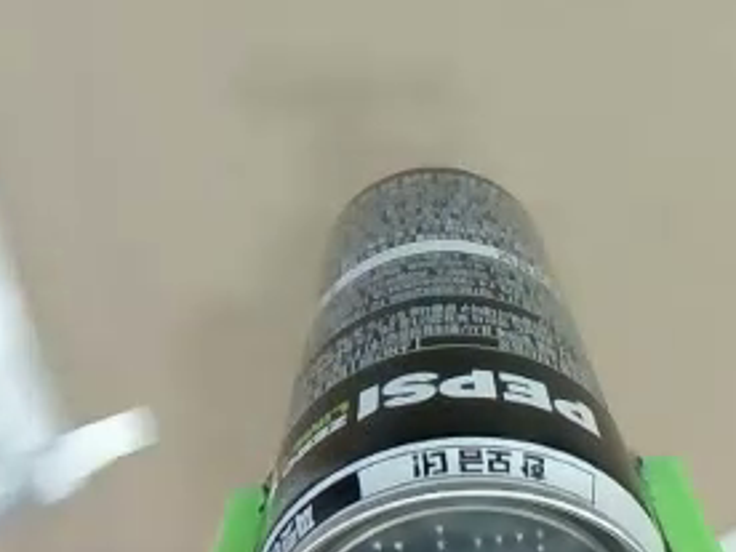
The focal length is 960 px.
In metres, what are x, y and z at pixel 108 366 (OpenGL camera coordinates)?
(-0.112, -0.039, -0.405)

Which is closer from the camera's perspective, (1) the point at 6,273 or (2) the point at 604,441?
(2) the point at 604,441

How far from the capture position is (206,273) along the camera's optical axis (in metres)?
0.403

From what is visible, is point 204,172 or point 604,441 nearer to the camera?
point 604,441

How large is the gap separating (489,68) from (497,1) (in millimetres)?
29

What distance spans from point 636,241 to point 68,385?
256mm

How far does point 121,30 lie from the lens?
0.390 metres

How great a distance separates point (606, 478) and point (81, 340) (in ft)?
1.076

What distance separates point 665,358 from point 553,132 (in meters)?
0.114

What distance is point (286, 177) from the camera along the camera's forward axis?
0.401 meters

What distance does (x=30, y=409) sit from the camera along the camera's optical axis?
401mm

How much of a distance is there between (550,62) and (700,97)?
0.070m

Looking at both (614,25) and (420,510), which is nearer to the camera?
(420,510)

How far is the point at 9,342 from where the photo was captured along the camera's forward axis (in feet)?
1.300

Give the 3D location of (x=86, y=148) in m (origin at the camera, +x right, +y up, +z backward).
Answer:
(-0.120, 0.053, -0.394)

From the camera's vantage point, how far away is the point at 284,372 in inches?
16.12

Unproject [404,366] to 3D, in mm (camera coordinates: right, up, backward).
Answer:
(5, -13, -134)

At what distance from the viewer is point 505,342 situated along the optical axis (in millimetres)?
139

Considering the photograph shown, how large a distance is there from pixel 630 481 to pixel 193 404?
312 mm

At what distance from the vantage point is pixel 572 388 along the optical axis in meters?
0.132

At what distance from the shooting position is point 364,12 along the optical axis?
0.394 m
